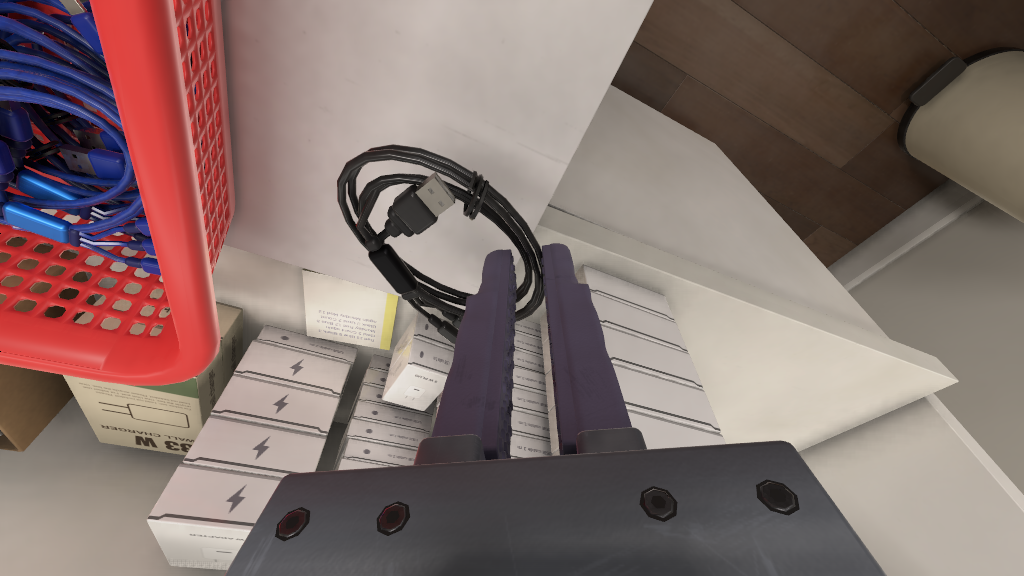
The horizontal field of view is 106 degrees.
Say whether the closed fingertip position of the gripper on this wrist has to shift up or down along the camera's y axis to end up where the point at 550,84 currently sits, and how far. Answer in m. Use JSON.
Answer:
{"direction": "up", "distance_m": 0.094}

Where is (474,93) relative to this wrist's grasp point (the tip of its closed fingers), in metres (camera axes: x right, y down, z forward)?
(-0.027, -0.091, 0.034)

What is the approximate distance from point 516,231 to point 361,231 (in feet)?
0.192

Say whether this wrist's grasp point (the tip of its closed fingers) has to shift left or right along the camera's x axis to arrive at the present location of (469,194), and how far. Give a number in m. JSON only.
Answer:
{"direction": "left", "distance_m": 0.023}

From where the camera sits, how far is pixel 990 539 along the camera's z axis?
0.381 meters

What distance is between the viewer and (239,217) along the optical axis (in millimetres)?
254

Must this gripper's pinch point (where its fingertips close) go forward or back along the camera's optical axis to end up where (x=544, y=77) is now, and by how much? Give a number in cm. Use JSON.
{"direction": "forward", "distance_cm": 2.9}

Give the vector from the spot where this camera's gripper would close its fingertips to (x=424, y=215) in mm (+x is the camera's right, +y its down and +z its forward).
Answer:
(-39, -17, -24)

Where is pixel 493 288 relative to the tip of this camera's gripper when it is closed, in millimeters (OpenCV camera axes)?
(-13, 10, -34)

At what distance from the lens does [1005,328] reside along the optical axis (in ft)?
2.915

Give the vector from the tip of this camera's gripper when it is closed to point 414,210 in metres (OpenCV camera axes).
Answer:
(-0.043, -0.018, -0.026)

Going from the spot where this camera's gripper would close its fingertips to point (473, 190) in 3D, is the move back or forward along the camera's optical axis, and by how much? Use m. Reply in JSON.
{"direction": "back", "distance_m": 0.030}

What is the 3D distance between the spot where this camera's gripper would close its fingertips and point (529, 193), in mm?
90

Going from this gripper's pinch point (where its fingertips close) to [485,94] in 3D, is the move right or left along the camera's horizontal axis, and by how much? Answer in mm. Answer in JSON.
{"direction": "left", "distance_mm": 21}

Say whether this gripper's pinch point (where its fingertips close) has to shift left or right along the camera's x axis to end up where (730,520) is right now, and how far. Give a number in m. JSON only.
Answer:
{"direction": "right", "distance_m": 0.020}

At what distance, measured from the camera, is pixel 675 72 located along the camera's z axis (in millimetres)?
869

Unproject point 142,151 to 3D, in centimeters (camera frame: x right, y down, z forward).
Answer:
(-11.2, -4.1, 11.8)

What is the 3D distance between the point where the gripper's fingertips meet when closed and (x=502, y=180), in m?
0.089

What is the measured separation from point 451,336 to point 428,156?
9.6 cm
